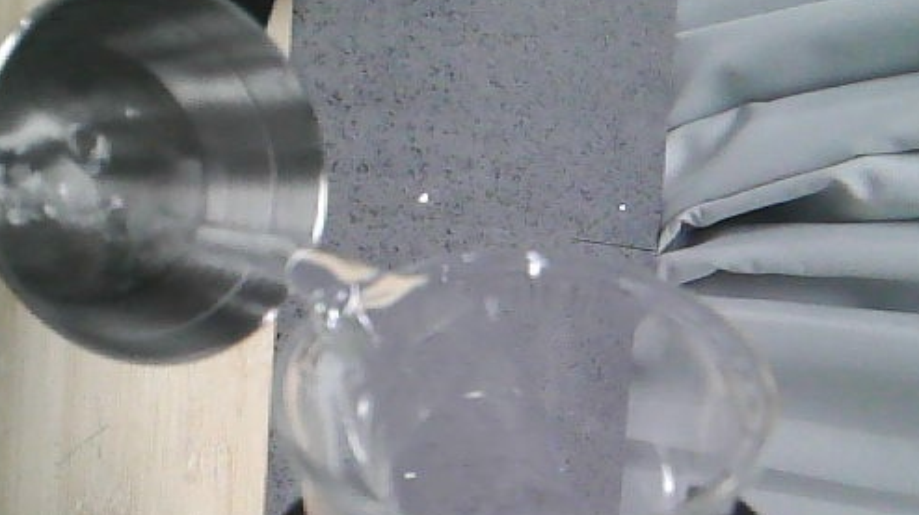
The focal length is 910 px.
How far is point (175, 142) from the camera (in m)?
0.13
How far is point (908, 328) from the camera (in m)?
0.52
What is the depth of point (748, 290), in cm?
58.6
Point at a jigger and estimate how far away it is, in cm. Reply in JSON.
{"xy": [134, 166], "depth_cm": 12.6}
